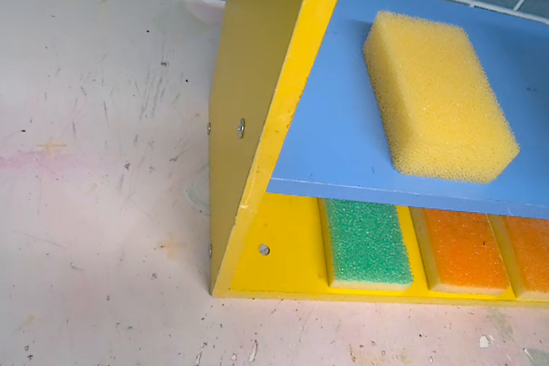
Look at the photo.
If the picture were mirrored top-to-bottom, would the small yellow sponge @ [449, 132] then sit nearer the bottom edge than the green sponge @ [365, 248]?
yes
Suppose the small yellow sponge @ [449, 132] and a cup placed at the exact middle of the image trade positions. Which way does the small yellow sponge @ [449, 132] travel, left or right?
left
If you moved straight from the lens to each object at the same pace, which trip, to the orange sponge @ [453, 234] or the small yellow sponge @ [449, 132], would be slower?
the orange sponge
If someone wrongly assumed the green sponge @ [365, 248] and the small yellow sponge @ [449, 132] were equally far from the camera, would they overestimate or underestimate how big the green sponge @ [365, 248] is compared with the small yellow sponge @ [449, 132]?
underestimate
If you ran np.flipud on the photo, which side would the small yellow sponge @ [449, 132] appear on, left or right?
right
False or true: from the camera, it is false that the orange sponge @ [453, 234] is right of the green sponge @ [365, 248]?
false
